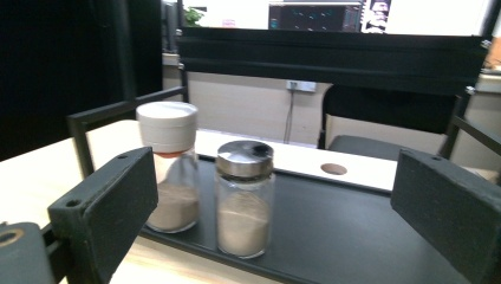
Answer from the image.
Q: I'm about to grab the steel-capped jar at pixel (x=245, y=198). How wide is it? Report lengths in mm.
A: 54 mm
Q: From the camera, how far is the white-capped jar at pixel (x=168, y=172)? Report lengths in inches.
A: 10.1 in
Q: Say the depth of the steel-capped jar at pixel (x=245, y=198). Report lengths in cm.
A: 23.1 cm
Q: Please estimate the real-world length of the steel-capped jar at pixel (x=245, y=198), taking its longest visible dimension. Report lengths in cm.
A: 12.0 cm
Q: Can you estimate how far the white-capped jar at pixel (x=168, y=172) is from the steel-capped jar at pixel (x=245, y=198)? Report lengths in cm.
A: 8.4 cm
